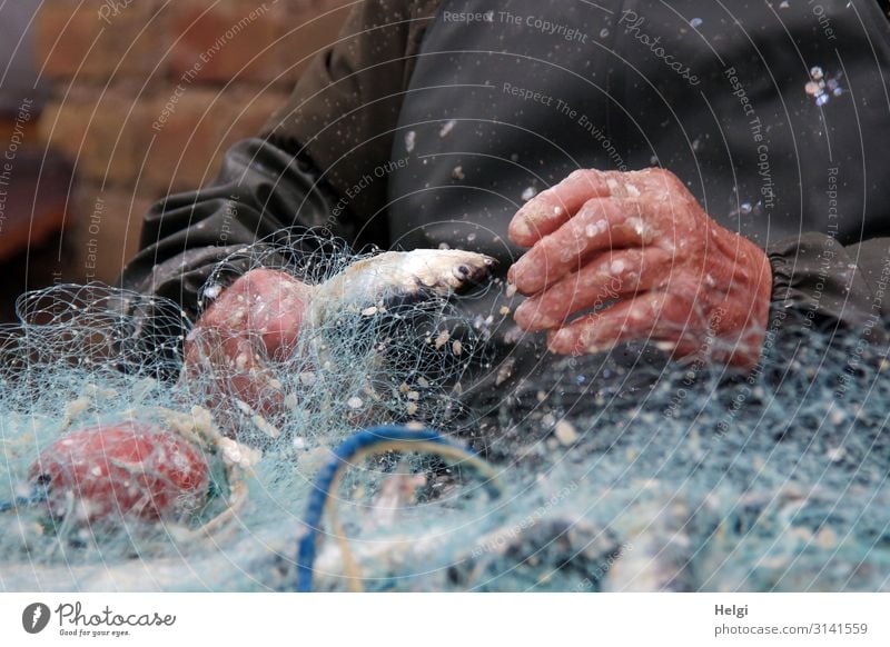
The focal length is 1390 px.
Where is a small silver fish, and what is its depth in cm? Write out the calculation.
Position in the image: (399, 280)
Endpoints: (313, 298), (495, 260)
Size in the image = √((495 - 313)² + (298 - 260)²) = 186 px
Real size ≈ 10.5 cm
Depth = focal length × real size / size in the image = 1390 × 10.5 / 186 = 78.5 cm
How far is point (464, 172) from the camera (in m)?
0.864
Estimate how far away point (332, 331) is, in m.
0.777
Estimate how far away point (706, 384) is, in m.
0.754
